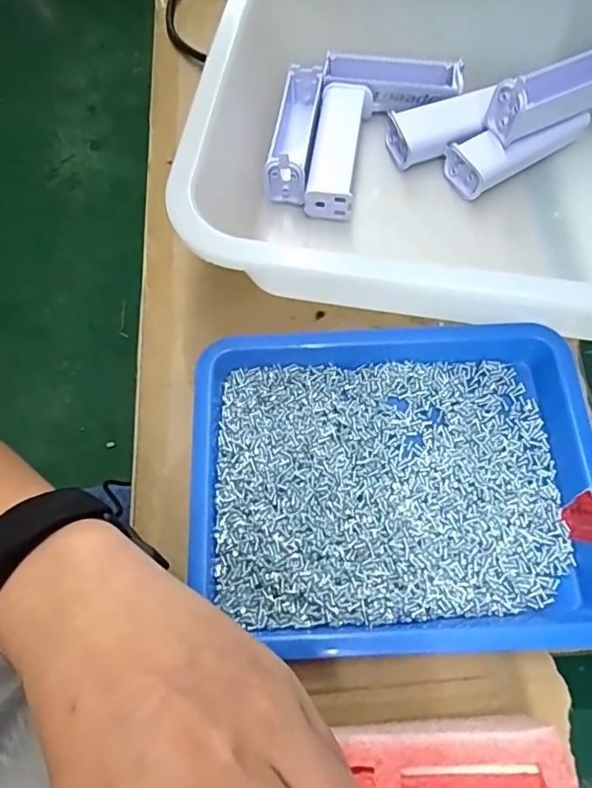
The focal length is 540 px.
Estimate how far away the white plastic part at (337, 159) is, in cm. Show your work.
Edges: (351, 84), (326, 220)
True size ≈ 9.9 cm
Size in the image = √((351 - 326)² + (220 - 84)²) = 138 px
Distance from the camera = focal length × true size / size in the image = 540 × 9.9 / 138 = 38.7 cm
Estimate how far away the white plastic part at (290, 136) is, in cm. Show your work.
Edges: (304, 67), (280, 202)
True size ≈ 10.0 cm
Size in the image = √((304 - 280)² + (202 - 67)²) = 137 px
Distance from the camera = focal length × true size / size in the image = 540 × 10.0 / 137 = 39.4 cm
